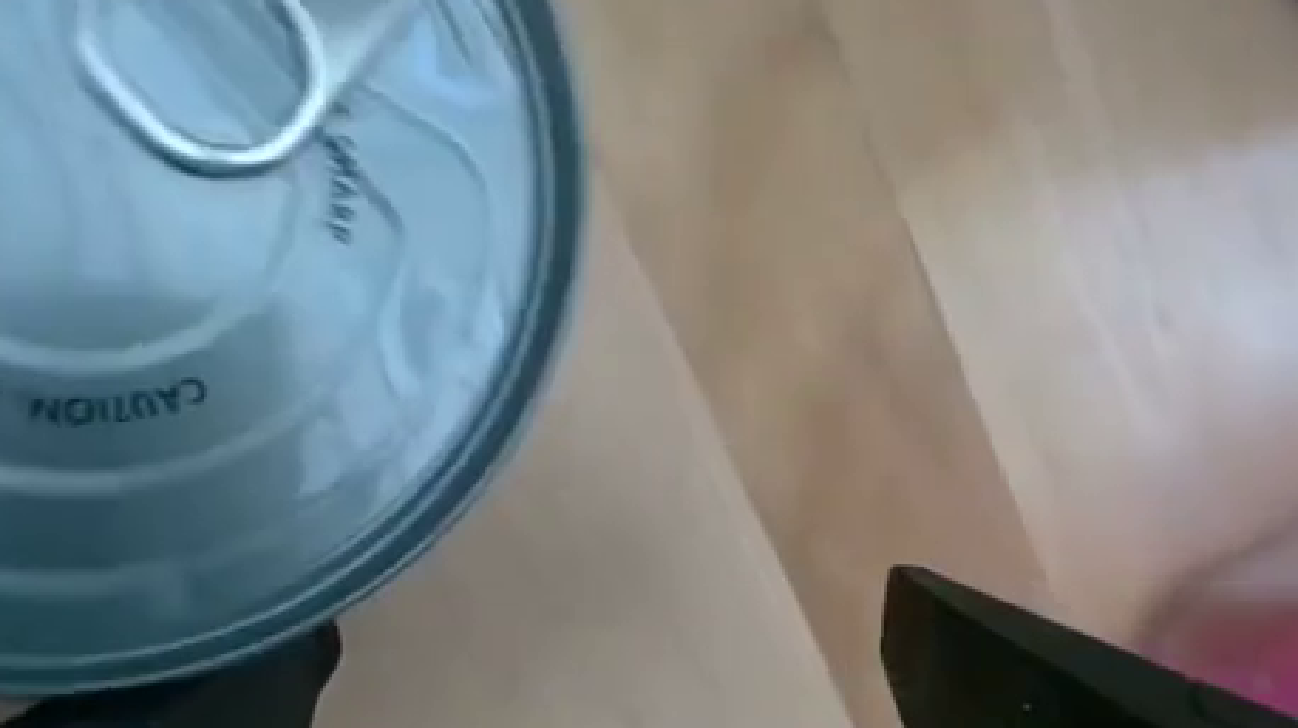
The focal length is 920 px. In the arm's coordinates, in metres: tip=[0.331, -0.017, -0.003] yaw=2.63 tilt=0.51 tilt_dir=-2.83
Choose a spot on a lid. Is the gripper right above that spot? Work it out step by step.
Lid: pixel (103, 213)
Where the gripper would land: (567, 597)
Gap right in the picture ≈ -0.054 m
Gap up in the picture ≈ 0.036 m
Picture right, in the arm's axes = (cos(yaw), sin(yaw)) = (cos(2.63), sin(2.63)) = (-0.872, 0.490)
Picture up, in the arm's axes = (-sin(yaw), cos(yaw)) = (-0.490, -0.872)
Move = gap right × picture right + gap up × picture up = -0.054 × (-0.872, 0.490) + 0.036 × (-0.490, -0.872) = (0.029, -0.058) m
Goal = tip + move = (0.331, -0.017) + (0.029, -0.058) = (0.360, -0.075) m
Length of the move = √(0.029² + (-0.058)²) = 0.065 m
Lined up (within 0.02 m)? 0.065 ≥ 0.02, so no
